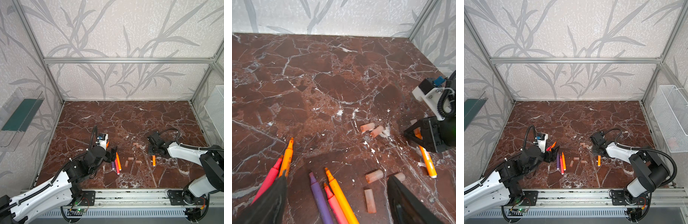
Checking the purple pen @ [319, 195] against the capped orange pen @ [427, 161], the one nearer my gripper is the purple pen.
The left/right displacement of the pink-red pen @ [333, 201] relative to the tool tip is 5 millimetres to the left.
To line the gripper up with the pink-red pen @ [333, 201] in its own frame, it must move 149 millimetres down.
The z-distance from the camera to the pink-red pen @ [333, 201] is 225 millimetres.
